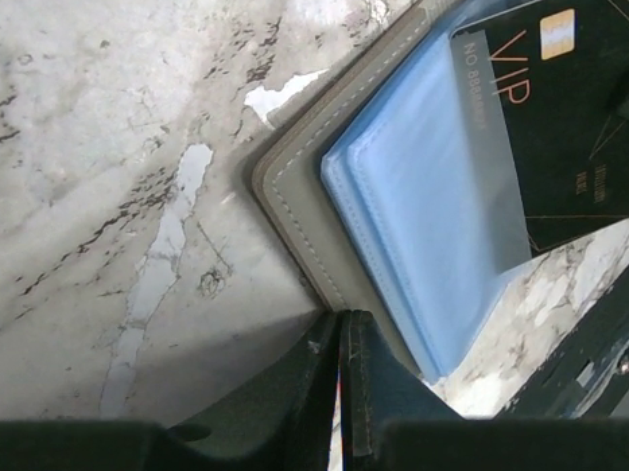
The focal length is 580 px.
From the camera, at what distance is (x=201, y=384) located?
0.130 metres

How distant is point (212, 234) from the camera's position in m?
0.119

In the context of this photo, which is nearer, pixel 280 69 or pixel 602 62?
pixel 280 69

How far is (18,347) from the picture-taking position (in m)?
0.101

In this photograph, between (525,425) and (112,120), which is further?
(112,120)

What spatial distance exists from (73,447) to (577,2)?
141 mm

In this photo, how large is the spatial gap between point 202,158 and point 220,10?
2.6cm

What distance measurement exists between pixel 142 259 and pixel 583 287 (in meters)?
0.223

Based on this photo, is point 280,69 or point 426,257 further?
point 426,257

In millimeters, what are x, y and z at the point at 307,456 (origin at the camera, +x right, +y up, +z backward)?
(-1, -35, -90)

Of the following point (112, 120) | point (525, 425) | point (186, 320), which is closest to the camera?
point (525, 425)

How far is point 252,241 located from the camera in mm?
126

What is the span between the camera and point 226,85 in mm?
111

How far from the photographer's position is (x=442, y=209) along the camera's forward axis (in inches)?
5.62

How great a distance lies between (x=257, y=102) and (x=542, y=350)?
196 millimetres

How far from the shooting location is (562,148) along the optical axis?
0.160 m

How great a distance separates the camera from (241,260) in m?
0.126

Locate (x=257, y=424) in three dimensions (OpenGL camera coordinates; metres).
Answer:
(-0.007, -0.025, -0.077)

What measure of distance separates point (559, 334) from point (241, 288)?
192 mm

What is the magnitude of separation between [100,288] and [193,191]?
24 mm

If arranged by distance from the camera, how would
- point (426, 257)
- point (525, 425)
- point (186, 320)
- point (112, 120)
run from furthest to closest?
1. point (426, 257)
2. point (186, 320)
3. point (112, 120)
4. point (525, 425)

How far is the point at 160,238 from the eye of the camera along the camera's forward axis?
0.112 metres

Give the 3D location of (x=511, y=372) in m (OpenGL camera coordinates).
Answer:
(0.084, -0.059, -0.242)
